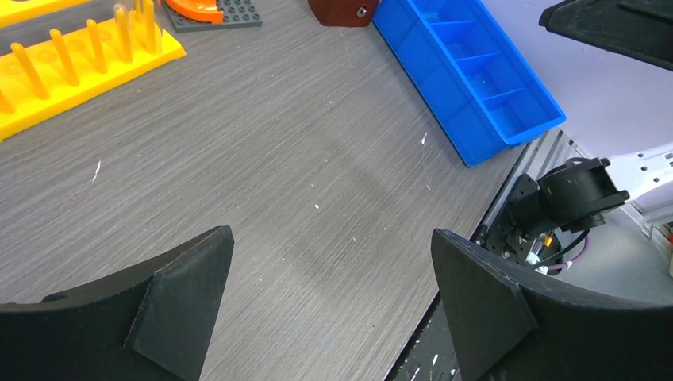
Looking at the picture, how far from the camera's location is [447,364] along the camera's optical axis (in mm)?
408

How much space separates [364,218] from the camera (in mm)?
452

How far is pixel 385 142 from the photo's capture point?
0.523 meters

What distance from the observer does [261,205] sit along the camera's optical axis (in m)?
0.404

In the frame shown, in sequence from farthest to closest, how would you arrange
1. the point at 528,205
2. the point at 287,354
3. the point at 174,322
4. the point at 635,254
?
the point at 635,254 > the point at 528,205 > the point at 287,354 > the point at 174,322

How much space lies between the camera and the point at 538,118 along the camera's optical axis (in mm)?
624

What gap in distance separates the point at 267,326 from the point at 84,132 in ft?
0.925

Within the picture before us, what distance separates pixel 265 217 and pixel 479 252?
319mm

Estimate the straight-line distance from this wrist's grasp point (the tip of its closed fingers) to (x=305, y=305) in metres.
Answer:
0.252

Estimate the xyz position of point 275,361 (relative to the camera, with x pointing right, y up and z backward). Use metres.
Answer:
(-0.061, -0.170, -0.341)

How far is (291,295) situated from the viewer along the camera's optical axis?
1.228 feet

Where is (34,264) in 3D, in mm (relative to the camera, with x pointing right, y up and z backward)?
(-267, -65, -299)

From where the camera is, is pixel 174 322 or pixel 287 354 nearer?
pixel 174 322

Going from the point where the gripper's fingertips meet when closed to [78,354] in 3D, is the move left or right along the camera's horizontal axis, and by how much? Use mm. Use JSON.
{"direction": "left", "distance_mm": 43}

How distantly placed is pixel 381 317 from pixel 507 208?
0.292 m

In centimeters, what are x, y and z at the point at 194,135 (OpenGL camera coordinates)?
(-16.9, 6.7, -40.9)

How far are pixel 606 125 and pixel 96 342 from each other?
0.859 metres

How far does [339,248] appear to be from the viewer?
42.0 cm

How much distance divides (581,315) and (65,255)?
387mm

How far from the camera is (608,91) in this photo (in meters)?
0.640

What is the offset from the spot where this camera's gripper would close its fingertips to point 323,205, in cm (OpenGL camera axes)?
(-1.3, 0.0, -28.6)

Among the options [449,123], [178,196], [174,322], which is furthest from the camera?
[449,123]

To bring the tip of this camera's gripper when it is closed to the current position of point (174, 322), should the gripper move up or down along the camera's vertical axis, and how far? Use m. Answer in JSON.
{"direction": "down", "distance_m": 0.019}

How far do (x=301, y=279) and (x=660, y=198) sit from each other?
0.759m

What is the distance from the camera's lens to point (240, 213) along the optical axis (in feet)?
1.284

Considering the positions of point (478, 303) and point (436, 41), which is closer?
point (478, 303)
